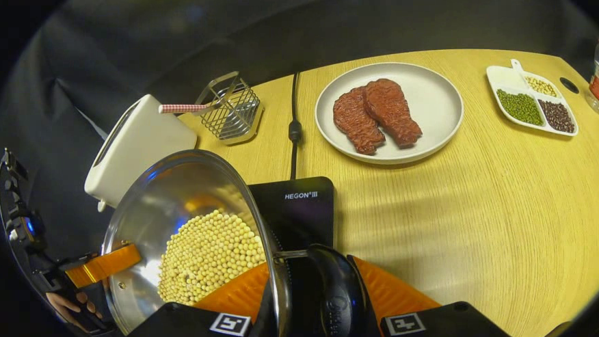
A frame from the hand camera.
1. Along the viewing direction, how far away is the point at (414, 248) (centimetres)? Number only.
18.2
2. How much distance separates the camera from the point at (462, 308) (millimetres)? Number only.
51
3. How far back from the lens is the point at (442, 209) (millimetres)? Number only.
190
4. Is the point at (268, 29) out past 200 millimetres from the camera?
yes
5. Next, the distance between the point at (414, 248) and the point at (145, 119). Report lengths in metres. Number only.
0.441
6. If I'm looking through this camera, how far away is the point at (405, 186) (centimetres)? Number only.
22.4
